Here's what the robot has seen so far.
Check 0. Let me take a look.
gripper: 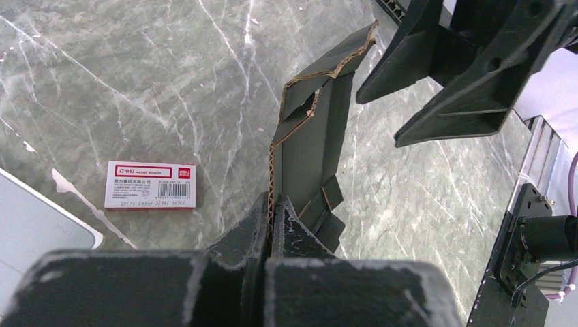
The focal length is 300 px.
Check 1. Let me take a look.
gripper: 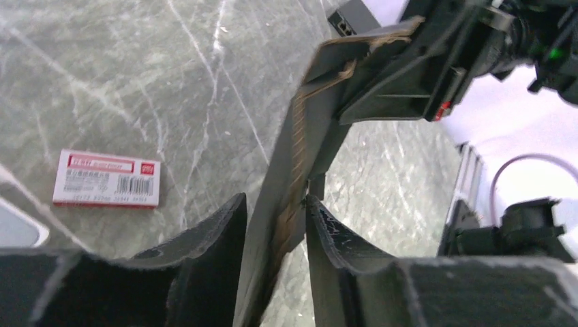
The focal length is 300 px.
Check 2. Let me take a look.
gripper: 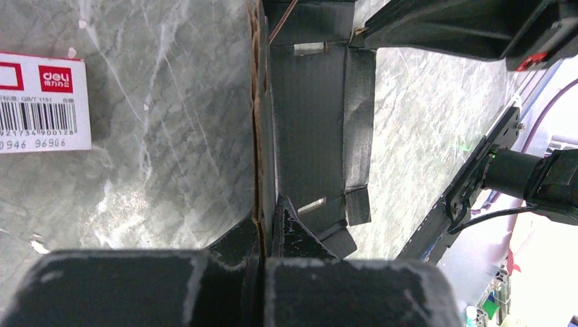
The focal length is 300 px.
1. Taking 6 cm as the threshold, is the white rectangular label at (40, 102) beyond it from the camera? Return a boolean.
true
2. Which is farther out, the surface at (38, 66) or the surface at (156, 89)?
surface at (156, 89)
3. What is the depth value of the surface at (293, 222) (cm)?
10.4
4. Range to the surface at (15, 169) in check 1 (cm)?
20.3
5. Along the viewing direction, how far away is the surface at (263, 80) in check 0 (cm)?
33.3
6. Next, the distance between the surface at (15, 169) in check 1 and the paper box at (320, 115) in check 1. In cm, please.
21.7
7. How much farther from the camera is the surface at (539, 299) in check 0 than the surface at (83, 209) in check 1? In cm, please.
21.1
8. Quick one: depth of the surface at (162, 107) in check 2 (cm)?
15.6
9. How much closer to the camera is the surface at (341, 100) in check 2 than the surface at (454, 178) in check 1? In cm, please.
35.9
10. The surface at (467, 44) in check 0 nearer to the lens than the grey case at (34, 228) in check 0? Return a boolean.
false
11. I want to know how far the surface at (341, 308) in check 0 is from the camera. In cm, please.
3.1
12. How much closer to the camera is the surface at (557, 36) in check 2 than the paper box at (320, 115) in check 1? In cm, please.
8.2
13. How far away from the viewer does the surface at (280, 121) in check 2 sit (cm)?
20.0
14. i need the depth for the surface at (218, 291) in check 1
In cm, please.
10.5
